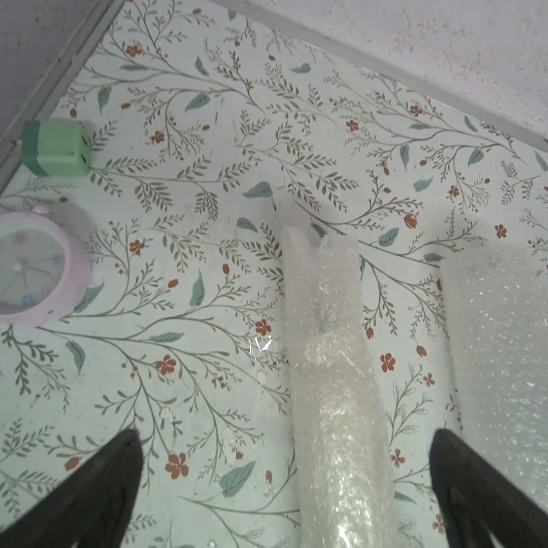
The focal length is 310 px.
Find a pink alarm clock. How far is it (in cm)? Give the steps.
Position in the image: (20, 269)
Edges: (7, 213), (30, 325)
Span in the image = √((30 - 7)² + (325 - 213)²) = 114 px
Actual span ≈ 8.9 cm
Distance = focal length × actual span / span in the image = 310 × 8.9 / 114 = 24.2 cm
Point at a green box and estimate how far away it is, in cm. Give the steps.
Position in the image: (53, 139)
Edges: (55, 120), (55, 176)
Span in the image = 176 - 120 = 56 px
Actual span ≈ 4.8 cm
Distance = focal length × actual span / span in the image = 310 × 4.8 / 56 = 26.6 cm
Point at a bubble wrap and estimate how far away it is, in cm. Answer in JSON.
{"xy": [519, 406], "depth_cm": 24.1}
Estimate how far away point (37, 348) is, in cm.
25.2
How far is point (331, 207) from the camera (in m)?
0.328
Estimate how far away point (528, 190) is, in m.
0.378
